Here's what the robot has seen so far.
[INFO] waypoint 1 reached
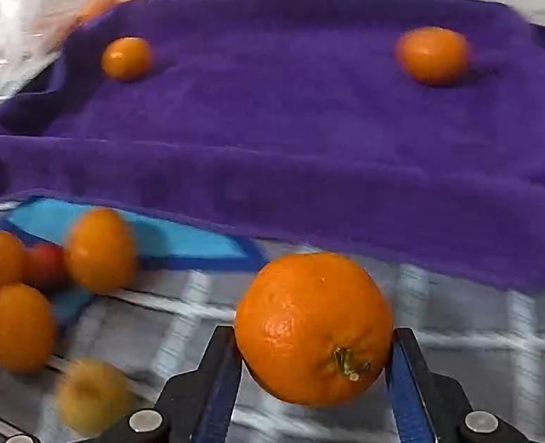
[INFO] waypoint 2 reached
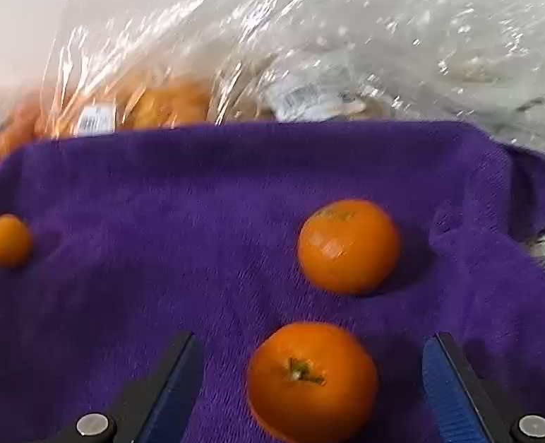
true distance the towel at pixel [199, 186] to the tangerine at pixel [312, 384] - 6.4 inches
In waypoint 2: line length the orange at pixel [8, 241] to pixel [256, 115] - 6.8 inches
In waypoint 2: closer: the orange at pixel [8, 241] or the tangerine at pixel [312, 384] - The tangerine
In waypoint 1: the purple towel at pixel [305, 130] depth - 8.9 inches
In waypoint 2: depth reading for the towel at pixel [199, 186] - 10.1 inches
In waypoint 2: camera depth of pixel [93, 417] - 3.0 inches
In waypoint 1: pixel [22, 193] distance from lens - 9.1 inches
